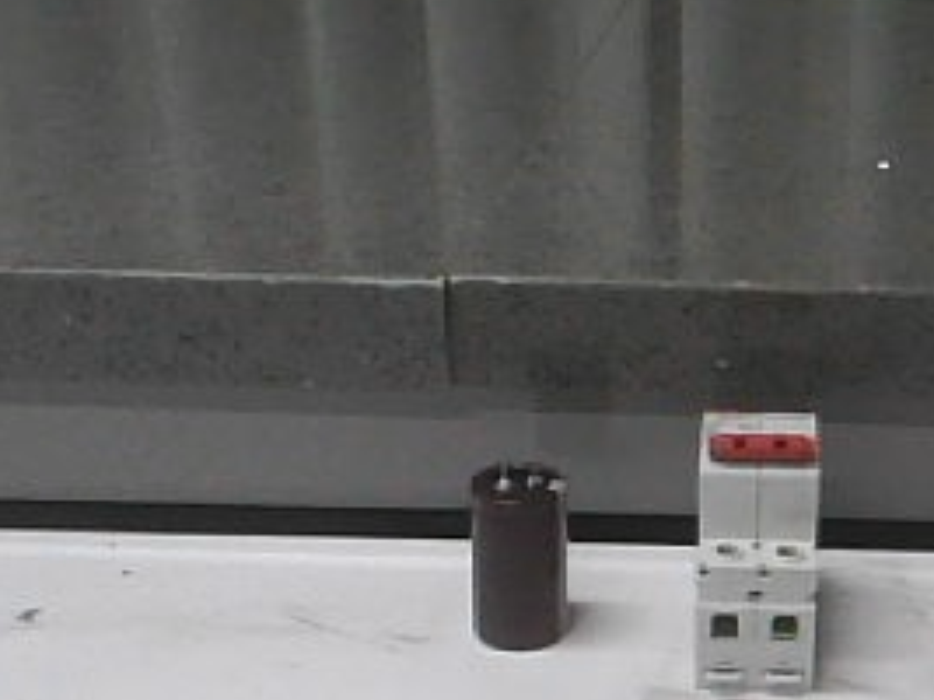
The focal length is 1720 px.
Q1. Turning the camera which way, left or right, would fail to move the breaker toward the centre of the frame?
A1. left

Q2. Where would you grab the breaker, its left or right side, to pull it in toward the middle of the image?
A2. left

